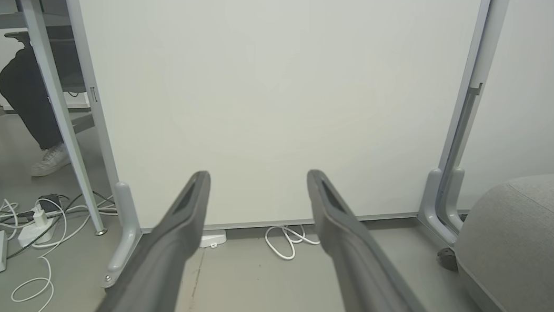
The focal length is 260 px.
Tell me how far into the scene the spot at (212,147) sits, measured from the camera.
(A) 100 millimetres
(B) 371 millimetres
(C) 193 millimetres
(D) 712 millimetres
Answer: D
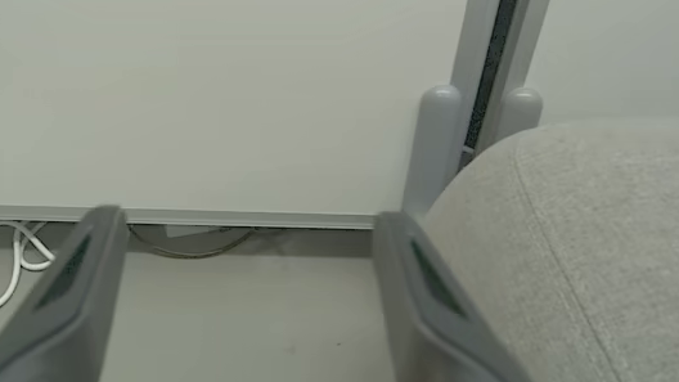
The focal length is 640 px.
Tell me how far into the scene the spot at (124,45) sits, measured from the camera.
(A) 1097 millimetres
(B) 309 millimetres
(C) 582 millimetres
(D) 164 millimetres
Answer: C
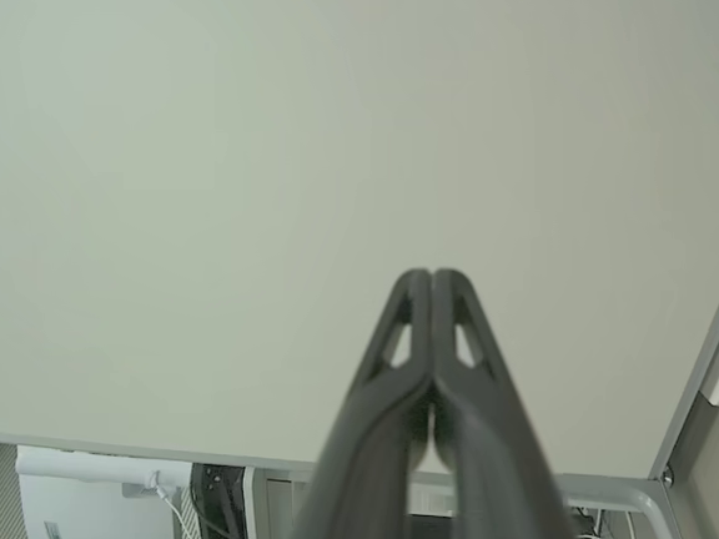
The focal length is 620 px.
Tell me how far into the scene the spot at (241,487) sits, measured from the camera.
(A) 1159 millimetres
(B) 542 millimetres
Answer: A
